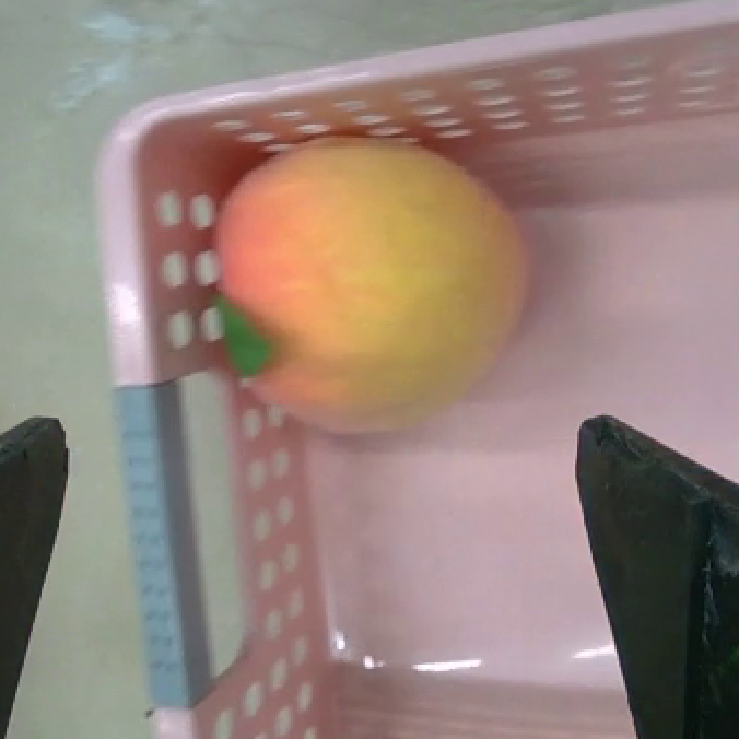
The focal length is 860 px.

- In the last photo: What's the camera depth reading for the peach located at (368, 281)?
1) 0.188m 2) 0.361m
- 1)
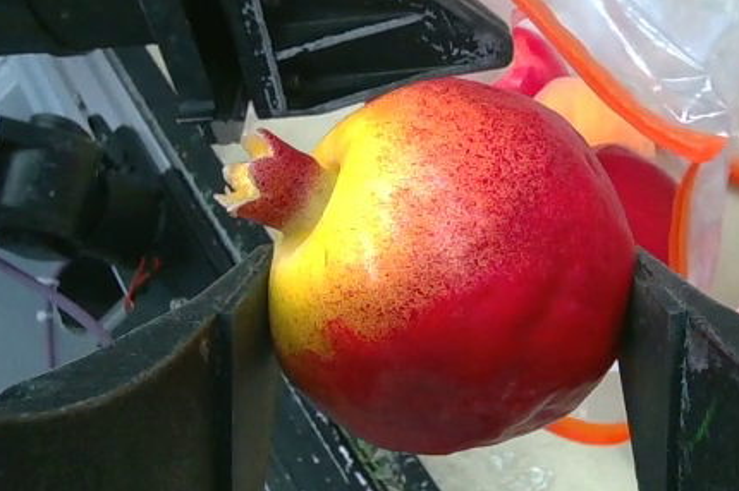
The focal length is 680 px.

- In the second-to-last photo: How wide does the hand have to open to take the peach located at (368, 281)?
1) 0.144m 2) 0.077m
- 2)
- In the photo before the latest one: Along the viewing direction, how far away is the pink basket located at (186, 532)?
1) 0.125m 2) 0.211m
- 2)
